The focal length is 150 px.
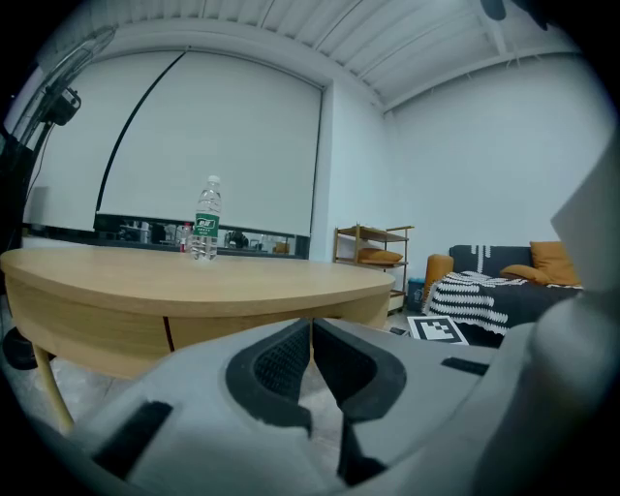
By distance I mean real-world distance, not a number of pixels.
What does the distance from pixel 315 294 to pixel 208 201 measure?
13.85 inches

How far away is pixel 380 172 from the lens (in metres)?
1.53

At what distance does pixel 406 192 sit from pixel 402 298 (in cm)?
126.3

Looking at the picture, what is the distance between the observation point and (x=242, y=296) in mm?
135

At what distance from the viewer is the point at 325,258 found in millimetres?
1146

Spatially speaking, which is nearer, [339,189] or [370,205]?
[339,189]

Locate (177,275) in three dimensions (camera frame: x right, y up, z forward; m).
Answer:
(-0.188, -0.040, 0.164)

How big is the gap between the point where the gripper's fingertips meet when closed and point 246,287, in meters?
0.11

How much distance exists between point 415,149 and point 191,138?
2.35 metres

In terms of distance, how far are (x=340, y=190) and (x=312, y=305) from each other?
1.21 meters

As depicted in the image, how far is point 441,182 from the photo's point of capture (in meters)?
1.22

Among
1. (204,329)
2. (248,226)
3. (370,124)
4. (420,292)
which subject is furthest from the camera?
(370,124)

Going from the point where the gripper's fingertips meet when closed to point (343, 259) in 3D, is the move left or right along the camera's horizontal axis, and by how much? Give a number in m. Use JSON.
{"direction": "right", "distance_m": 0.249}

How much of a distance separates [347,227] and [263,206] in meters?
0.72

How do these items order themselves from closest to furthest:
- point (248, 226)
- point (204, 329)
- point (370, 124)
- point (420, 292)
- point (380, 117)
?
point (204, 329) → point (248, 226) → point (420, 292) → point (370, 124) → point (380, 117)

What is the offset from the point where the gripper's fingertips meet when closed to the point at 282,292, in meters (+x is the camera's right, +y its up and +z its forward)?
(-0.042, 0.001, 0.057)

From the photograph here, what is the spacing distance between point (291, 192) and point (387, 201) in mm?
1158

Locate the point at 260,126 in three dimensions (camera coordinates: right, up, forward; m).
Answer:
(-0.442, 1.056, 1.024)

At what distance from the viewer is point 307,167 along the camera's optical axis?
1283 millimetres

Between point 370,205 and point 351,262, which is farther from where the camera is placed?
point 370,205

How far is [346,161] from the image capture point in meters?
1.24

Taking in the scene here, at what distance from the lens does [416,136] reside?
54.83 inches

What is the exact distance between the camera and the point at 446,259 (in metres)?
0.81

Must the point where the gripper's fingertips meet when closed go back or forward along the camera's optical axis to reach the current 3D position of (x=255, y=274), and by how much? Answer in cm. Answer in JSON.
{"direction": "forward", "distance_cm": 14.3}

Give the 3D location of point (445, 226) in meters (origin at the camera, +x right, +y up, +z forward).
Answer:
(1.393, 0.222, 1.202)

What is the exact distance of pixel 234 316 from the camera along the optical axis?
0.12 meters

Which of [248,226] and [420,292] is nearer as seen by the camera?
[248,226]
